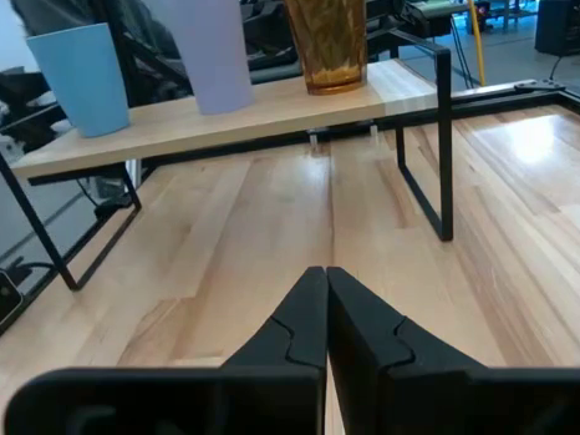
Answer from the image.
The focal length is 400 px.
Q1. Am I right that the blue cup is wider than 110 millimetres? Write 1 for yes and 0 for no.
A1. 0

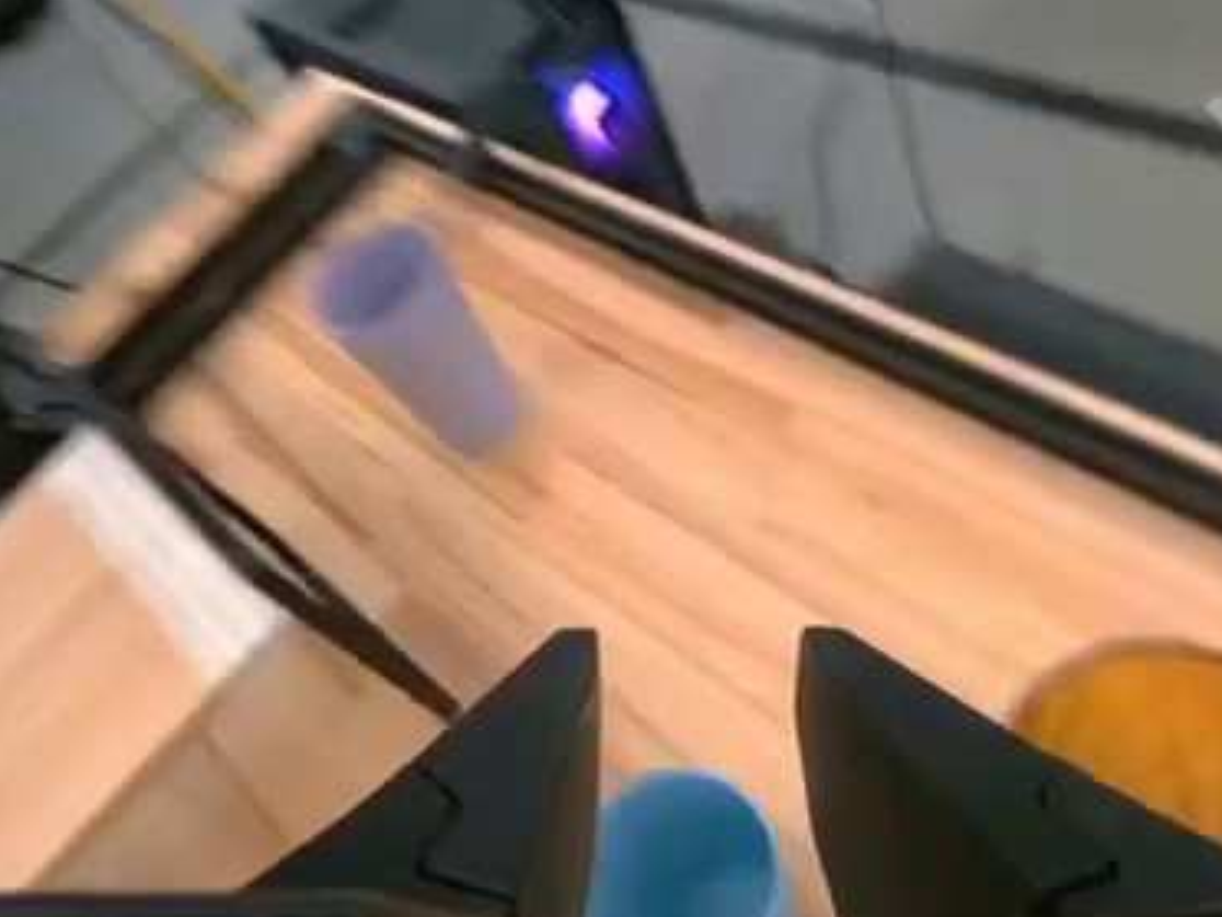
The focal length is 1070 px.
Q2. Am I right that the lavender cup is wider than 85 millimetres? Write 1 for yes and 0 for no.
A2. 0

